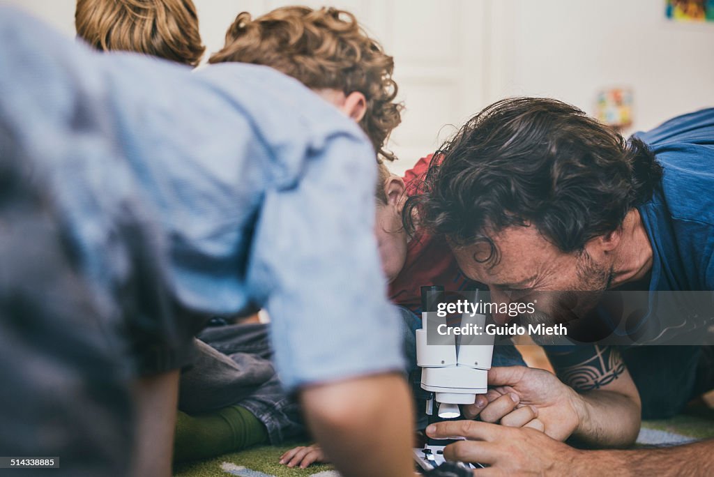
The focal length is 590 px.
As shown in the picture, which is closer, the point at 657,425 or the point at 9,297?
the point at 9,297

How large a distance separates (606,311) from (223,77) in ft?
2.04

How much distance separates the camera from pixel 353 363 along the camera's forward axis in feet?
1.19

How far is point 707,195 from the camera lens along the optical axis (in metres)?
0.77

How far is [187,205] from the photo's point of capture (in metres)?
0.38

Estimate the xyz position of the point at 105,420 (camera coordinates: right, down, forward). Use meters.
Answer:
(-0.14, 0.11, 0.34)

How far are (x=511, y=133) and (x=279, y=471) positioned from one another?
54 centimetres

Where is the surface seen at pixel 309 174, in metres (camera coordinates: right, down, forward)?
(-0.03, -0.04, 0.40)

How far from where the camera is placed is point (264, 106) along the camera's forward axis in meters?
0.41

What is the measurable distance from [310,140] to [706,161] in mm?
657

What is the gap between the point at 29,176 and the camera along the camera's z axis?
0.32m

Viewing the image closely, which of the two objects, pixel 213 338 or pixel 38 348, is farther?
pixel 213 338

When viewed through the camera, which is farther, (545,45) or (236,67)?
(545,45)

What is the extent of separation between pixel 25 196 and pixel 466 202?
1.75 feet

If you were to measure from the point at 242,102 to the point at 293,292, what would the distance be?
14 cm

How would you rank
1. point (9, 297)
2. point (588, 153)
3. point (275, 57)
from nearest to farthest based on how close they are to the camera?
1. point (9, 297)
2. point (275, 57)
3. point (588, 153)

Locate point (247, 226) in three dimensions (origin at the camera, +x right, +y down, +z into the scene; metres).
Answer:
(-0.08, -0.01, 0.41)

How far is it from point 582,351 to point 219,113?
2.12 ft

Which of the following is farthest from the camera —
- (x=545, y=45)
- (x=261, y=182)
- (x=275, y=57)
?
(x=545, y=45)

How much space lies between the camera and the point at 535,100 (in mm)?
791

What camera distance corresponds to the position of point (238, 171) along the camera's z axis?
15.2 inches

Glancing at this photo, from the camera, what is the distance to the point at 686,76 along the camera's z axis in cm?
152

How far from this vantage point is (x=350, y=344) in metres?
0.36
